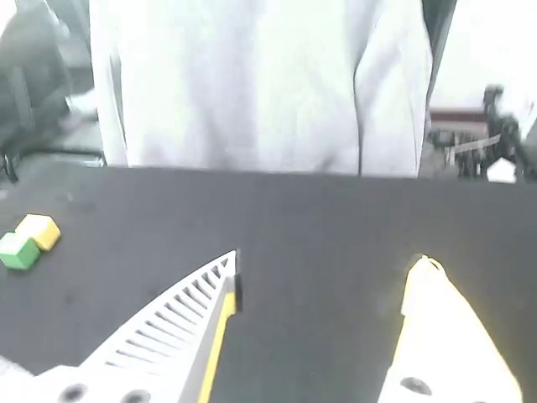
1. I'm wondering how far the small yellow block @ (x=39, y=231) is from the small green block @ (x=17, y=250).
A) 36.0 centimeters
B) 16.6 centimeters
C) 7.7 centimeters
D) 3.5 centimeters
D
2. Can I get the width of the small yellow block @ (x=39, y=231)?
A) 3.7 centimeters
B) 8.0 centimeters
A
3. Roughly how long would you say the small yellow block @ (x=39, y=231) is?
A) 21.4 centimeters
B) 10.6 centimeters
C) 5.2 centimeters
C
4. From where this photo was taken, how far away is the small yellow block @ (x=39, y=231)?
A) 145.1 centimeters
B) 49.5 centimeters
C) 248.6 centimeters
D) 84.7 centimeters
B
